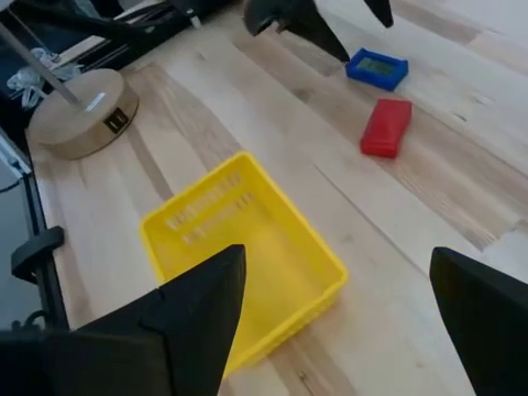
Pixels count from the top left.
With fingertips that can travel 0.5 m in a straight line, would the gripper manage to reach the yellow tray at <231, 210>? Yes.
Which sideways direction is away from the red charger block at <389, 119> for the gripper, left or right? Left.
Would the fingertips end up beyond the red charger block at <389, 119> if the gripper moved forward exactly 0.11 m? No.
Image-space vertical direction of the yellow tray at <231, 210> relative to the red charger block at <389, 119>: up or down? Down.
